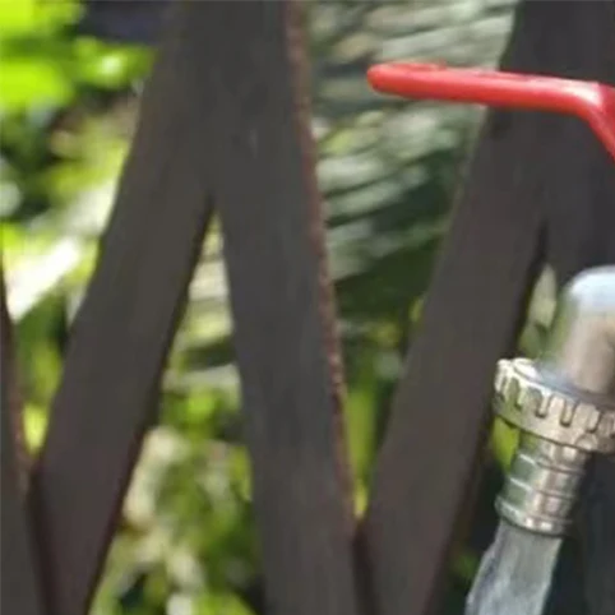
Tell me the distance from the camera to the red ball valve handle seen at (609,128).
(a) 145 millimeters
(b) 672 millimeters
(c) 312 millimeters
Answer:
b
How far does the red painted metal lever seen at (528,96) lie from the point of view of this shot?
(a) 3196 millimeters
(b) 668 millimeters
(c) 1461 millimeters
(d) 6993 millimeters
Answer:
b
